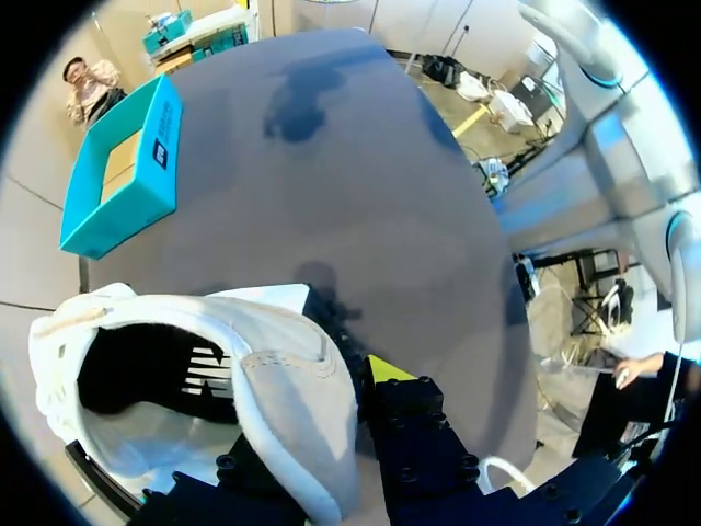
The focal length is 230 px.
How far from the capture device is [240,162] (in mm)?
387

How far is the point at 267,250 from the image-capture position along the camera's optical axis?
0.37m

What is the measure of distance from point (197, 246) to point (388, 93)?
56.0 centimetres

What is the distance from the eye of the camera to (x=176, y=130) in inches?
14.46

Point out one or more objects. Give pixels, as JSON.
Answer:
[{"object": "shoe", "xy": [253, 384]}]

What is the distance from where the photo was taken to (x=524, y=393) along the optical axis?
1.248ft

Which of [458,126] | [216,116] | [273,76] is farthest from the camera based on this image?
[458,126]

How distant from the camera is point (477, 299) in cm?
39.9

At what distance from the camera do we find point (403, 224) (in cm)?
40.3

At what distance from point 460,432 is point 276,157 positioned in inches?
26.42

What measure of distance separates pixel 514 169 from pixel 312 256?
1.28 metres

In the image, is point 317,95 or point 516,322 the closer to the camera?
point 516,322

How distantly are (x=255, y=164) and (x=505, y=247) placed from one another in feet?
1.80

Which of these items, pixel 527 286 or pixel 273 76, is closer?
pixel 273 76

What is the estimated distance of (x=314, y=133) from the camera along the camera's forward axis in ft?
1.36

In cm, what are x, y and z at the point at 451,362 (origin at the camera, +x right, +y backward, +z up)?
(19.1, -37.4, -17.3)

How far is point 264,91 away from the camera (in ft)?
1.39

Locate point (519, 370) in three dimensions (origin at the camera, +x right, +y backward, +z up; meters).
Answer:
(0.395, -0.388, -0.236)
